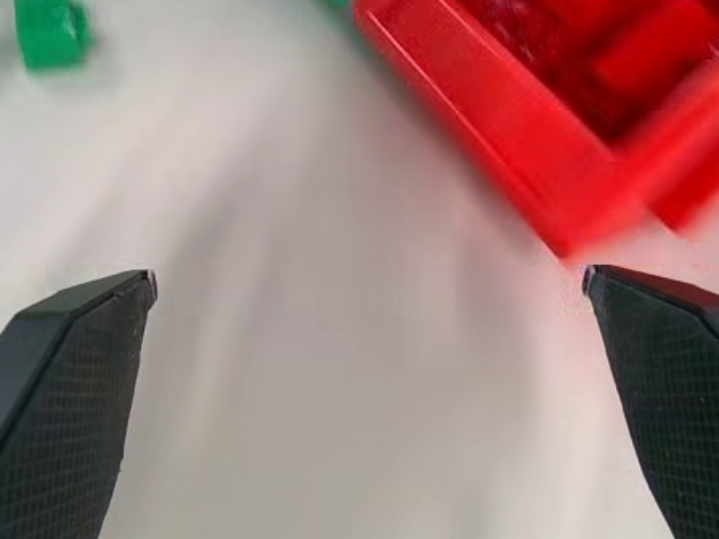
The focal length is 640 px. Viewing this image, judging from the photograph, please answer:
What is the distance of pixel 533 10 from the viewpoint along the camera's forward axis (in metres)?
0.213

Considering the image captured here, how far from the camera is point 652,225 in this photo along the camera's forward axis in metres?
0.201

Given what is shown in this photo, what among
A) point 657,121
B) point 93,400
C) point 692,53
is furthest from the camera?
point 692,53

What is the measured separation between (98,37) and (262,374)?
15.2cm

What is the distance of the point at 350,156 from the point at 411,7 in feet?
0.172

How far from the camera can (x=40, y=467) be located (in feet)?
0.212

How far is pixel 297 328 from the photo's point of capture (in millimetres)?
175

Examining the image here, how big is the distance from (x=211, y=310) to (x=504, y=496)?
8.9cm

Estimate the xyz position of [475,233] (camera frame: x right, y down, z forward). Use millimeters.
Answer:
(36, -11, 199)

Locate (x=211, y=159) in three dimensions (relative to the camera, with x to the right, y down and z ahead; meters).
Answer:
(-0.049, -0.037, 0.208)

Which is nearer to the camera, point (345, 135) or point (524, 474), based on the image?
point (524, 474)

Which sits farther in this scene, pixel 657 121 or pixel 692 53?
pixel 692 53

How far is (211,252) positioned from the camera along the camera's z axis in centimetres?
18.7

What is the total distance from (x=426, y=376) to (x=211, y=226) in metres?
0.078

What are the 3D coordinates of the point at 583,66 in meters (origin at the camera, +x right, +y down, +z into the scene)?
(0.073, -0.066, 0.205)

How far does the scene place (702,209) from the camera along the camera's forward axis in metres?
0.164

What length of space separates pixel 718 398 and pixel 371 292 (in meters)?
0.118

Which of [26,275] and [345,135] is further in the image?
[345,135]

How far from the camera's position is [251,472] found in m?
0.150

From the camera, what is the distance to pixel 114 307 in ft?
0.278

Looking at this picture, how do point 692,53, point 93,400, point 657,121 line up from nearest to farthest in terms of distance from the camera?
point 93,400 < point 657,121 < point 692,53

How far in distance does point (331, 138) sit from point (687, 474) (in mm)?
166

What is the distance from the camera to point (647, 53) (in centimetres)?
19.8
